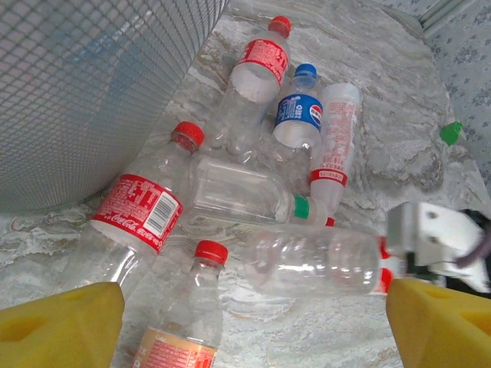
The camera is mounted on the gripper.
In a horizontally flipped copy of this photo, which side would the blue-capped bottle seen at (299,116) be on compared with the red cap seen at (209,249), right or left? Left
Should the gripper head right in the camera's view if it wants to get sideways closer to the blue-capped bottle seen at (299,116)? Yes
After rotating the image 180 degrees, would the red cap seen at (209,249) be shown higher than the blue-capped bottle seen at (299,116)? Yes
